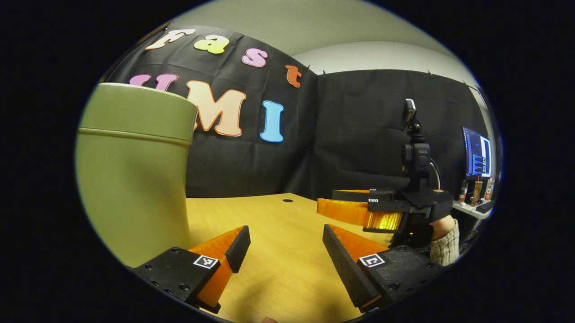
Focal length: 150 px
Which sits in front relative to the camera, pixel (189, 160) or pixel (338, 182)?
pixel (189, 160)

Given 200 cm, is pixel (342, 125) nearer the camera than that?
yes

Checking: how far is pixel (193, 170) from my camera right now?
approximately 54.0 cm

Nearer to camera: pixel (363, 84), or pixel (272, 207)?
pixel (272, 207)

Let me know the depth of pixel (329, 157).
approximately 98.0 cm

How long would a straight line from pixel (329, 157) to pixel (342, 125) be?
approximately 28.0 cm

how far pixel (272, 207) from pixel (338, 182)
approximately 52.9 cm

